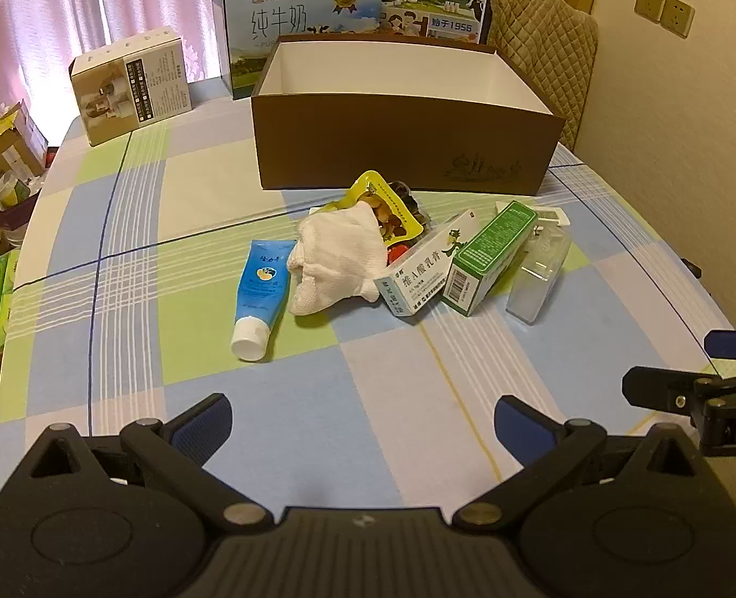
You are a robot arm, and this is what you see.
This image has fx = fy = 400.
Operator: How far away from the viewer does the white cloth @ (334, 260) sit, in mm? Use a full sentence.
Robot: Relative to the camera, the white cloth @ (334, 260) sits at a depth of 305 mm.
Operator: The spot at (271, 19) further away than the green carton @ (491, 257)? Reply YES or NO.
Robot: YES
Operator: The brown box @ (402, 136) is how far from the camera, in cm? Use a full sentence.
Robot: The brown box @ (402, 136) lies at roughly 39 cm from the camera.
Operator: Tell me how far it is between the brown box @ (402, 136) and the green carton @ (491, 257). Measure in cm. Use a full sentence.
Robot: The distance of the brown box @ (402, 136) from the green carton @ (491, 257) is about 17 cm.
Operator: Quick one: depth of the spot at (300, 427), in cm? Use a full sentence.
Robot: Relative to the camera, the spot at (300, 427) sits at a depth of 28 cm.
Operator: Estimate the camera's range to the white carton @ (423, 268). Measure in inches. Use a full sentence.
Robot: Relative to the camera, the white carton @ (423, 268) sits at a depth of 13 in.
